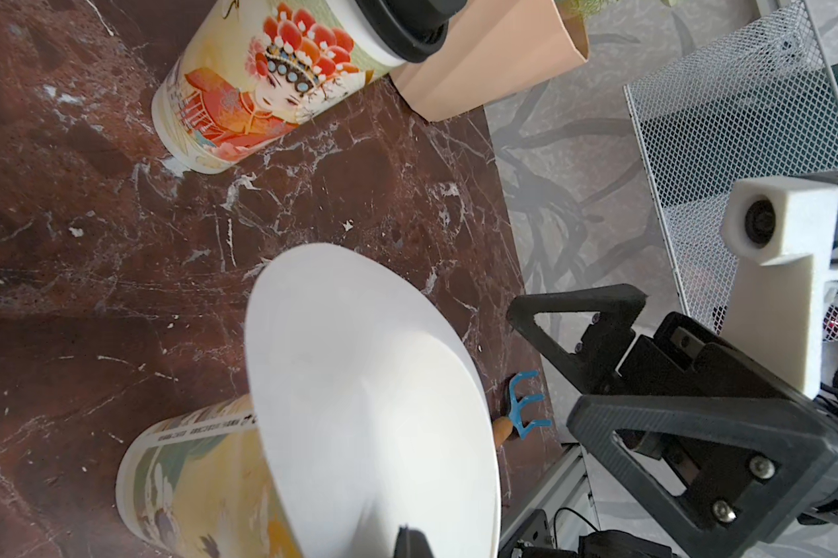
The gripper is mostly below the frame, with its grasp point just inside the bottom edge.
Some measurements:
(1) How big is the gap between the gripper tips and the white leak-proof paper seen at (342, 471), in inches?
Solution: 0.9
